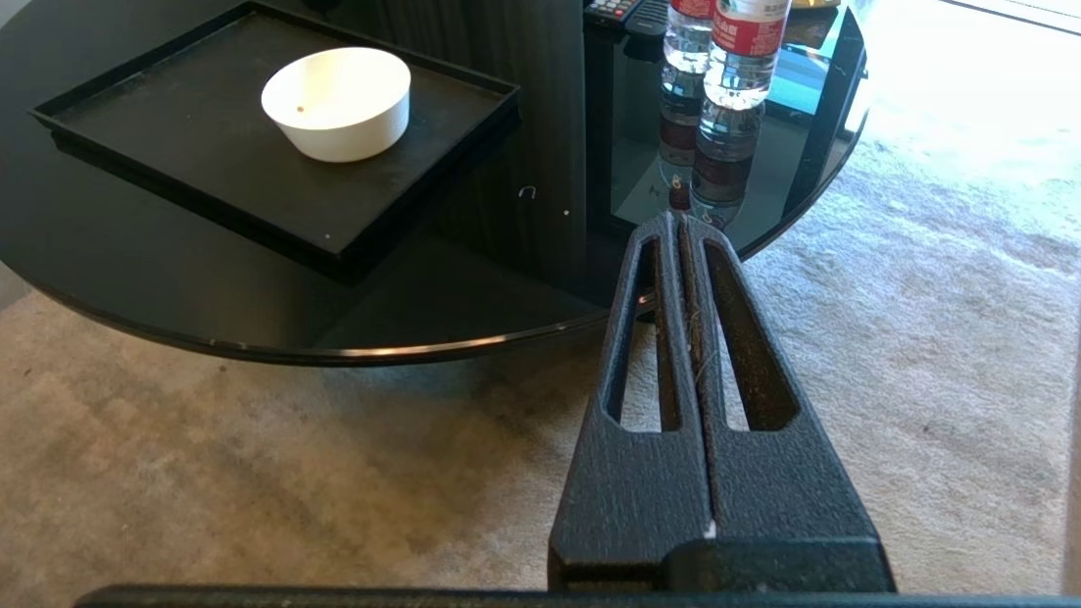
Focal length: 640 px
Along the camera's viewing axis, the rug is 80 centimetres out.
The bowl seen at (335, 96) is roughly 12 centimetres across.
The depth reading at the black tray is 57 centimetres.
